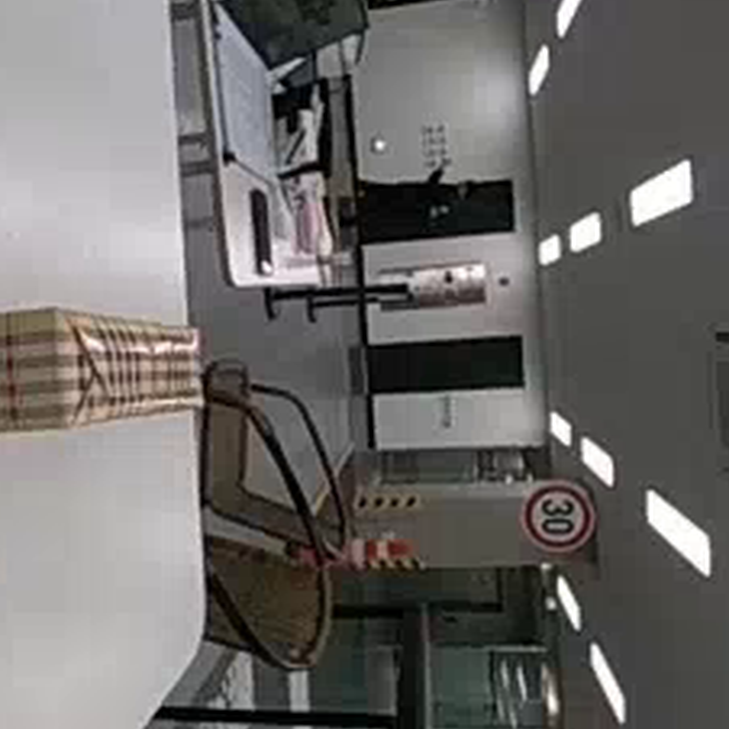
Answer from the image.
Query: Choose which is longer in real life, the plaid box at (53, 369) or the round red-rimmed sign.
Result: the round red-rimmed sign
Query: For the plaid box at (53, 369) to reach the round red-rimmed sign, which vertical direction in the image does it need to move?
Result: down
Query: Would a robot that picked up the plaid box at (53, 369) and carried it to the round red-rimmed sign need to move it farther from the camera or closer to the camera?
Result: farther
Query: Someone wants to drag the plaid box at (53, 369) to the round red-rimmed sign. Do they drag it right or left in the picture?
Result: right
